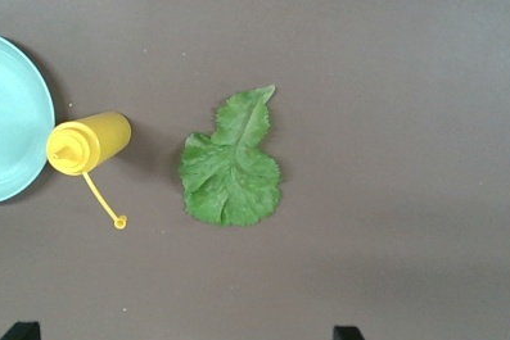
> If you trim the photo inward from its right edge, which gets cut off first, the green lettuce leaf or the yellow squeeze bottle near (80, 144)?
The green lettuce leaf
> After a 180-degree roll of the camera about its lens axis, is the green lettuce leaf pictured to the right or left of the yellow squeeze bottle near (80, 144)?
Left
